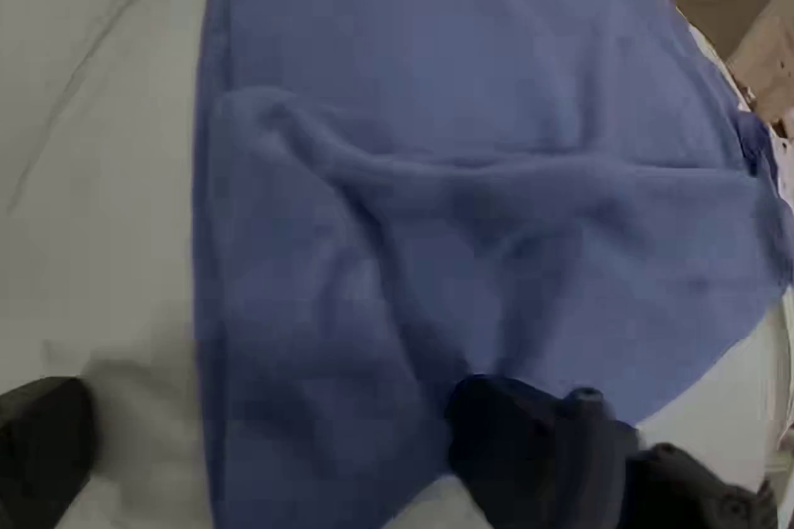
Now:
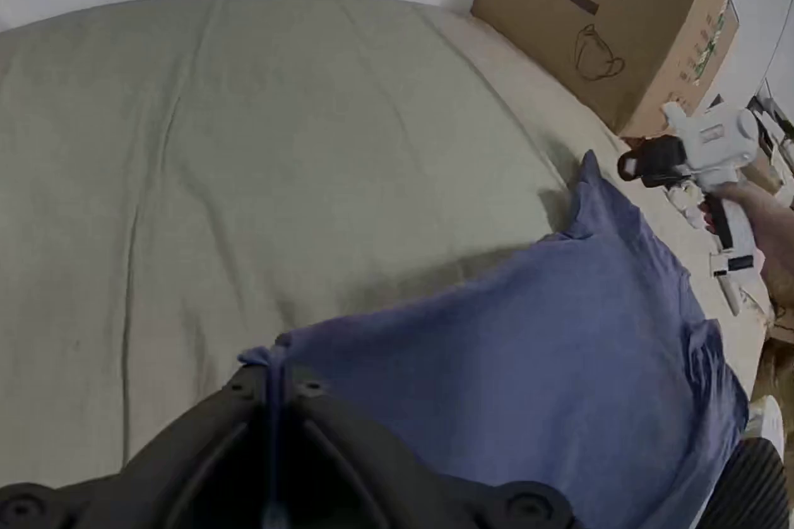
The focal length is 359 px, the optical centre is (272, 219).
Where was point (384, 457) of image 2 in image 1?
on the gripper
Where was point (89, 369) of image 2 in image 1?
out of view
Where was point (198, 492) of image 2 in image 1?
on the gripper
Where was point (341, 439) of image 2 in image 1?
on the gripper
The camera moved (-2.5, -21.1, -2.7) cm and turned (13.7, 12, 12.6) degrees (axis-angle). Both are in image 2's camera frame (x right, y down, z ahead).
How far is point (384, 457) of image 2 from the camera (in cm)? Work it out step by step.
Same point in image 1: it moves with the camera, so can't triangulate
Depth by eye ~ 6.2 cm
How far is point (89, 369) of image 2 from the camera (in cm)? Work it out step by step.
Same point in image 1: out of view, so can't triangulate
Depth by eye ~ 20.6 cm
